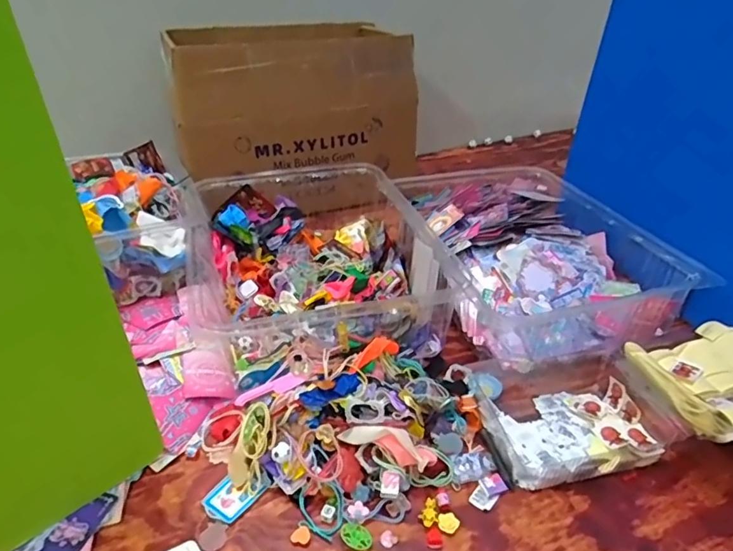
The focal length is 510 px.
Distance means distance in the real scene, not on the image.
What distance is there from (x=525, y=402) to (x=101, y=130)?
0.99 metres

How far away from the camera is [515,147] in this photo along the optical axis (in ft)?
5.22

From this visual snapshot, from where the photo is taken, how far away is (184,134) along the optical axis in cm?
97.0

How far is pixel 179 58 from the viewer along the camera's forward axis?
91.1cm

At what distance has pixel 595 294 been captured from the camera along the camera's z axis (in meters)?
0.76

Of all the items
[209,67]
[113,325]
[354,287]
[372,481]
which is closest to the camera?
[113,325]

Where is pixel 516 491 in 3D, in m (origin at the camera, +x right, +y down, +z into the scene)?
(0.163, 0.234, 0.546)

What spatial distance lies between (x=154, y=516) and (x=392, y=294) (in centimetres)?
43.2

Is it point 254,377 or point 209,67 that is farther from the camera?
point 209,67

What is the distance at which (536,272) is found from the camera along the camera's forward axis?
795 millimetres

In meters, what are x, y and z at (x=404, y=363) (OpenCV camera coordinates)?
(0.050, 0.116, 0.672)

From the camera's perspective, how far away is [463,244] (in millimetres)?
848

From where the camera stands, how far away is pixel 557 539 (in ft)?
1.66

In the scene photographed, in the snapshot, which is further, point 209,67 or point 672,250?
point 209,67

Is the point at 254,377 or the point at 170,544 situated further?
the point at 254,377

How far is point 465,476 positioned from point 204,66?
0.81 m

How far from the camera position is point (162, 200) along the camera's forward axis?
33.90 inches

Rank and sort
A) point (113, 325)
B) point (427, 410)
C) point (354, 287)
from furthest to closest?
point (354, 287) → point (427, 410) → point (113, 325)

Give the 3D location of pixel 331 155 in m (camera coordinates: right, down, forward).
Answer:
(-0.074, -0.253, 1.093)

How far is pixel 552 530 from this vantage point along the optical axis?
515mm

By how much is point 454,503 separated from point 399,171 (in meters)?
0.81

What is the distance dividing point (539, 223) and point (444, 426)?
46.3 cm

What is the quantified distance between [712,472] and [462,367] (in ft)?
1.02
